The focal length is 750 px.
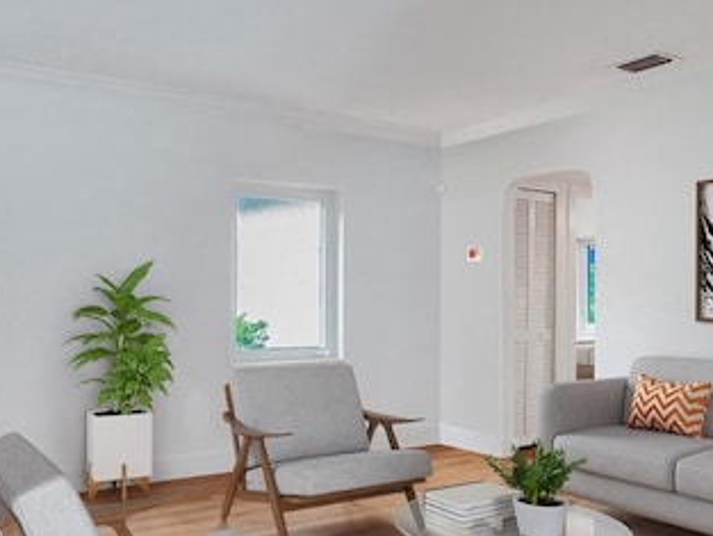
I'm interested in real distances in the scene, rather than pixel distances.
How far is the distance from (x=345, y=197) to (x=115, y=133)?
76.2 inches

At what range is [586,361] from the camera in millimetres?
7711

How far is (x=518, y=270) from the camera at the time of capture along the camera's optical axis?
6.32 m

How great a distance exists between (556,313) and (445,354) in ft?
3.27

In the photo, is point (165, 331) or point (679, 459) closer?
point (679, 459)

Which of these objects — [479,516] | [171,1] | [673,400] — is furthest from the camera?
[673,400]

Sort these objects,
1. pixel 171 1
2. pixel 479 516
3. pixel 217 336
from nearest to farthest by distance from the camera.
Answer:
1. pixel 479 516
2. pixel 171 1
3. pixel 217 336

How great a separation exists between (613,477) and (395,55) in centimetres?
269

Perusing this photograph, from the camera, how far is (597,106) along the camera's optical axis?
17.9ft

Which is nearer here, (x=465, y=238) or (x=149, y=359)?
(x=149, y=359)

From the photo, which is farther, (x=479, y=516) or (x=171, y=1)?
(x=171, y=1)

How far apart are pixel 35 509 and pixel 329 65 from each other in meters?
3.55

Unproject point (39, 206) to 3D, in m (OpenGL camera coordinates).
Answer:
(-2.03, 0.39, -4.63)

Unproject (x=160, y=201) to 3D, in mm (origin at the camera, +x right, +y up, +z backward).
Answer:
(-1372, 459, -5126)

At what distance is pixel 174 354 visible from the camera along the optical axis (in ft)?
16.9

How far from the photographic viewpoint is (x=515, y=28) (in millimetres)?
4187

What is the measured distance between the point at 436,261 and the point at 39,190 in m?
3.39

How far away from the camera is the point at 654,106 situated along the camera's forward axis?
17.0 feet

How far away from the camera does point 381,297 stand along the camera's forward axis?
626 centimetres

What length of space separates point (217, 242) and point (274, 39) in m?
1.69

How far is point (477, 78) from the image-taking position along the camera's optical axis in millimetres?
5095

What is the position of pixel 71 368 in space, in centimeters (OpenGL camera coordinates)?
(-185, -65, -469)

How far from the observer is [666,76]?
5040mm
